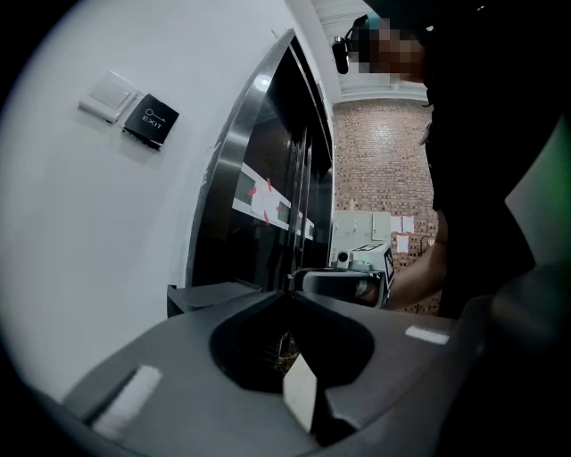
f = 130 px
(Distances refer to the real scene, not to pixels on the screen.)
Can you estimate how far point [296, 161] is from point [294, 245]? Answer in a sentence.
Answer: The Euclidean distance from point [294, 245] to point [296, 161] measures 14.5 inches.
How far from the camera would you say point [294, 245] is? Answer in a sentence.
Answer: Point [294, 245] appears at a camera distance of 21.3 inches.
I'd like the distance from the camera to point [296, 161]. Answer in a sentence.
Answer: The camera's distance to point [296, 161] comes out to 21.9 inches.
